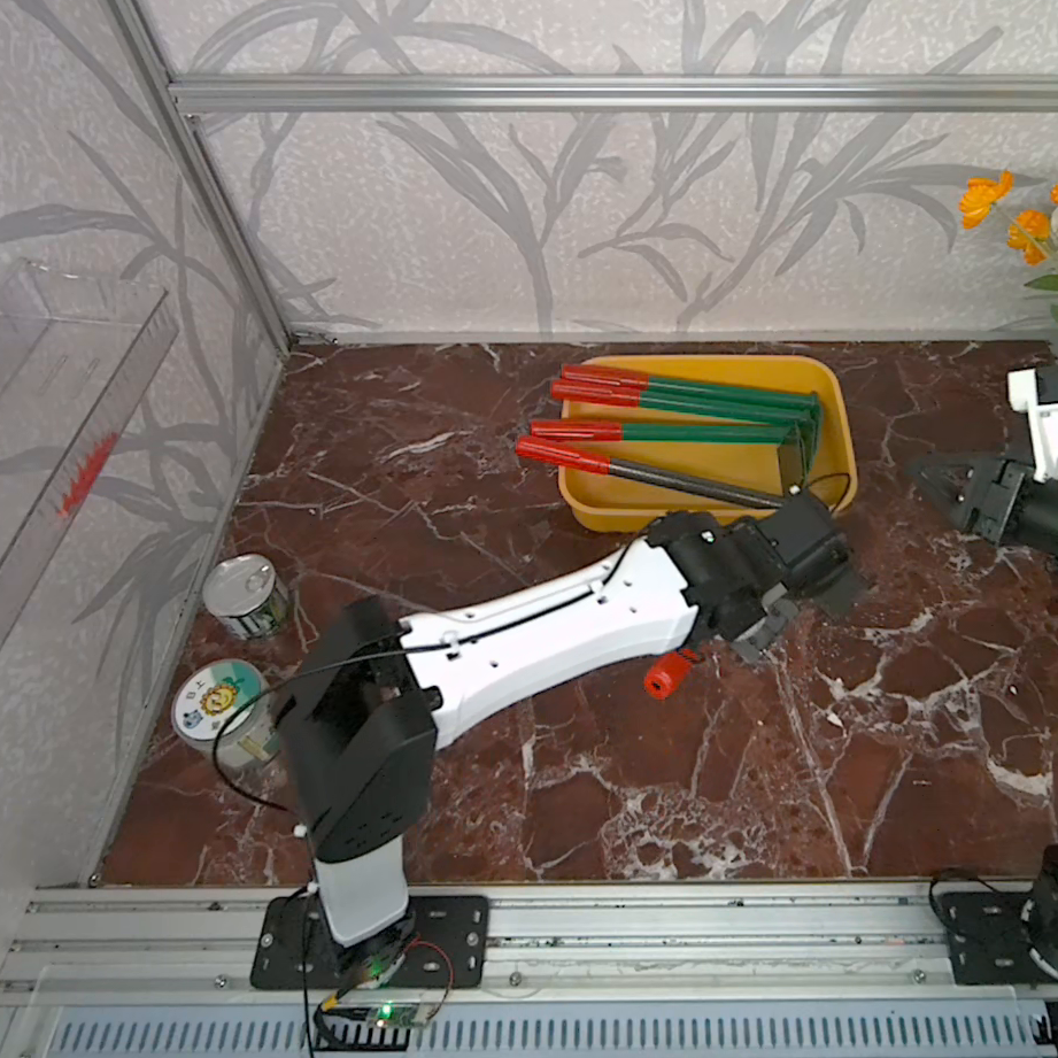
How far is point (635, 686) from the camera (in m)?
0.910
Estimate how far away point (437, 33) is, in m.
0.930
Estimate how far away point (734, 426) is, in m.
1.113
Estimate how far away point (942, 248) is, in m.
1.169
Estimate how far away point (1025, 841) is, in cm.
81.1
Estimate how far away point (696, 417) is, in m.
1.084
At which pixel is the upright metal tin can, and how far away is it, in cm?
(244, 591), 91.5 cm
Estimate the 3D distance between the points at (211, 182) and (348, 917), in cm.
83.6
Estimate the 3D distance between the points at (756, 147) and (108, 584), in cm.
88.2
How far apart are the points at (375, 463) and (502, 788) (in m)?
0.454
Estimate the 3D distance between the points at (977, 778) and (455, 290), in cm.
89.4
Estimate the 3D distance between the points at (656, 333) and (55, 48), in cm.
77.1
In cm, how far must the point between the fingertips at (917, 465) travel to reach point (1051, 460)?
11.0
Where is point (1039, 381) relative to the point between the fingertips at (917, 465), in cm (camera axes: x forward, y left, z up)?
-6.9, -7.4, 7.0
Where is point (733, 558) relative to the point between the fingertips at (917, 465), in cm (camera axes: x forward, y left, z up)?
-16.6, 17.6, -5.2
